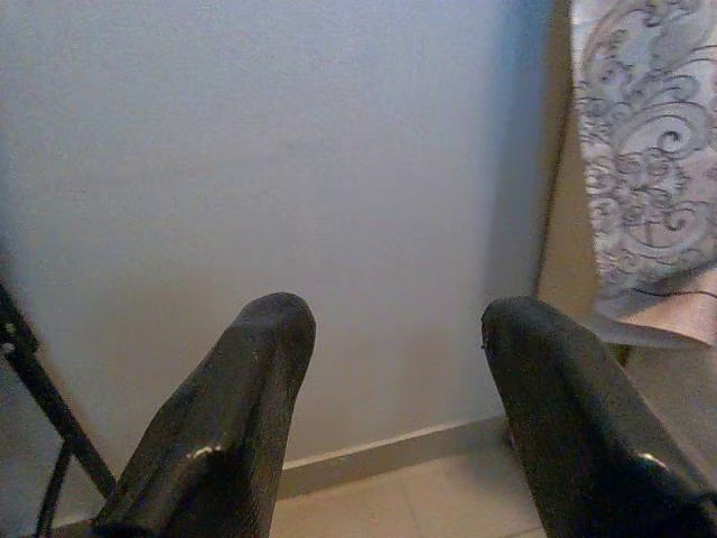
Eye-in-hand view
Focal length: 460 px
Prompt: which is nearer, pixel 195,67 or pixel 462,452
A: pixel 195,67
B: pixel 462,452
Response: A

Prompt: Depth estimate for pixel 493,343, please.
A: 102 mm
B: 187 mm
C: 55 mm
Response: A

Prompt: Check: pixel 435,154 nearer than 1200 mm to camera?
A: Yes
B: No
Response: A

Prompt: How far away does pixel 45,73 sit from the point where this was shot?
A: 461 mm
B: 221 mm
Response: A

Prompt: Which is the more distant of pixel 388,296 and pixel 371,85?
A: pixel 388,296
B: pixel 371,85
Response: A

